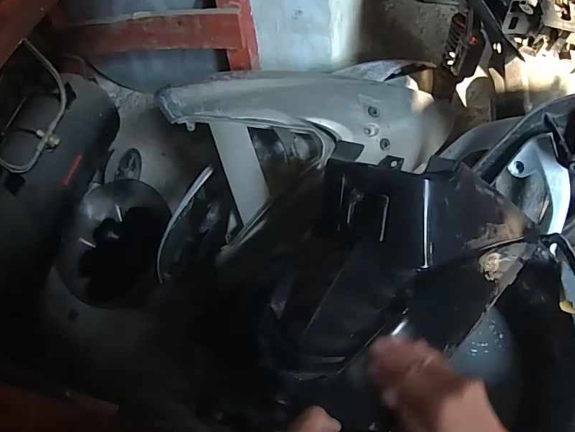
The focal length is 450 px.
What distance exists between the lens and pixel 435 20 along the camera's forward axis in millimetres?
1143

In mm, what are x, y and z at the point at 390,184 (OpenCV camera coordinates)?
(103, -33, 440)

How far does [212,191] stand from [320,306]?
39.6 centimetres

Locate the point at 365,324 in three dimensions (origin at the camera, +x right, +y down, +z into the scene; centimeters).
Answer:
(7.2, 10.2, 40.3)

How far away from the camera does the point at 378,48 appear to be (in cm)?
111.0

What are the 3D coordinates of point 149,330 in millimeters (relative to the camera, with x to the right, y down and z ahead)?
(-256, 200, 766)

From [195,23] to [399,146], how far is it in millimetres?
457

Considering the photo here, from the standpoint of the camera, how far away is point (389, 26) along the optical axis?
1.180 metres

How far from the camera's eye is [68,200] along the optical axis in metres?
0.774

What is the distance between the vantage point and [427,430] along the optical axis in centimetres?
30.1

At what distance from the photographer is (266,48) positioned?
92.2 centimetres

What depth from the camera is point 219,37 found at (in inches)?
32.38

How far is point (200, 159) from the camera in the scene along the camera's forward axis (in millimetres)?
972

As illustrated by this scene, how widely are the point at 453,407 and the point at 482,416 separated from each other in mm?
30

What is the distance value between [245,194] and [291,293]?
0.248 metres

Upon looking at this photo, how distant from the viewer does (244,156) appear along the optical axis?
0.670 meters
